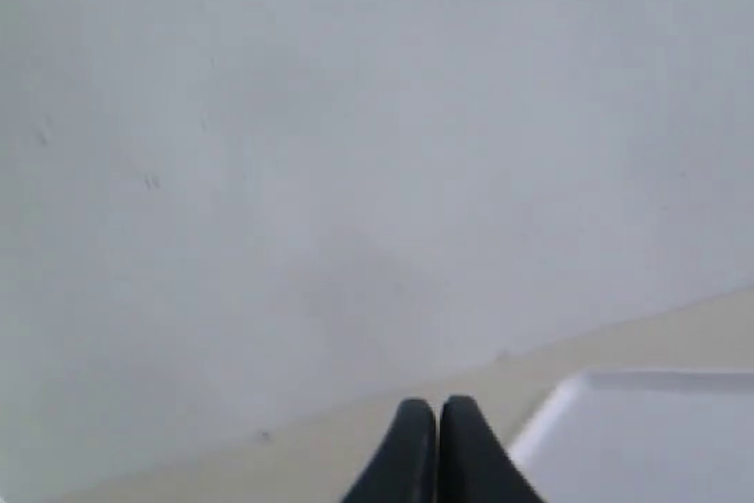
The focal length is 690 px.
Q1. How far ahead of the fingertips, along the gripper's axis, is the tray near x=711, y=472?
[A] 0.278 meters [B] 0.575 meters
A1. A

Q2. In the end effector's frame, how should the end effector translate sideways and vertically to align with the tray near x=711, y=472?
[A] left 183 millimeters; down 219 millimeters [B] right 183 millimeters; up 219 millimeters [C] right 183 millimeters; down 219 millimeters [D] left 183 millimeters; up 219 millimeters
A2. C

